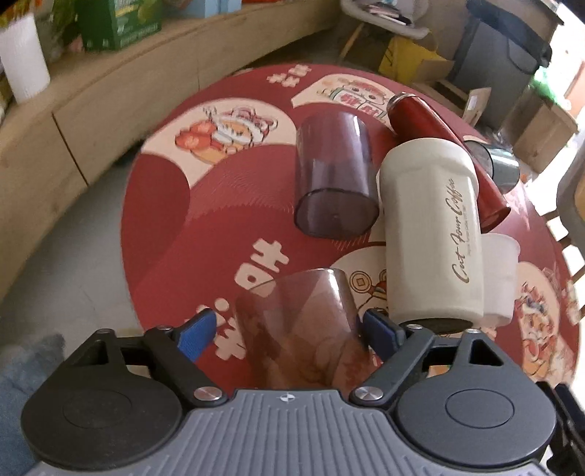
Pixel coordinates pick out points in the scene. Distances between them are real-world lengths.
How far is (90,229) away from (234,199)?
72.5 centimetres

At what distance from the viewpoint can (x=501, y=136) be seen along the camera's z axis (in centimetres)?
121.4

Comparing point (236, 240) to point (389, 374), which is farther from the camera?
point (236, 240)

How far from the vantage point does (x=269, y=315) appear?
0.130 metres

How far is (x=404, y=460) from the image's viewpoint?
1.44 inches

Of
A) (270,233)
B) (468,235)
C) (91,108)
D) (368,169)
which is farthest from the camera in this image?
(91,108)

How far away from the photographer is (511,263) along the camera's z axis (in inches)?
6.66

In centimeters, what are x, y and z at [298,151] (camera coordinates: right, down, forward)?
(0.8, -7.9, 21.3)

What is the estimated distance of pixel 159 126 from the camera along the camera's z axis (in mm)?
269

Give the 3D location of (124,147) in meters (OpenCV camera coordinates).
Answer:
(-0.409, -0.250, 0.557)

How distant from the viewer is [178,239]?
8.00 inches

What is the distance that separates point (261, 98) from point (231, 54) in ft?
2.005

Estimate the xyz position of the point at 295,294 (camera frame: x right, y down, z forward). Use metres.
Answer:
(0.003, 0.022, 0.130)

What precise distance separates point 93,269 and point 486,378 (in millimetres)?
831

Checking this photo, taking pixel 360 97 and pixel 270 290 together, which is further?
pixel 360 97

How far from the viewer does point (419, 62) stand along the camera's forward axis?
101.3 cm

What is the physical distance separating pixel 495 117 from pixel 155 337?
6.070 feet

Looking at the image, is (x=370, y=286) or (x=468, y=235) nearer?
(x=468, y=235)

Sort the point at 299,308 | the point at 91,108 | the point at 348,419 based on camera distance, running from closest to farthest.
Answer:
the point at 348,419, the point at 299,308, the point at 91,108

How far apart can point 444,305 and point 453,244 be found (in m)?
0.038

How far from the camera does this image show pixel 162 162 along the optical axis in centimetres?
24.1

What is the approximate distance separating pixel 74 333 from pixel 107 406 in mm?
737

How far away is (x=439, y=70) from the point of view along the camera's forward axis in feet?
3.404
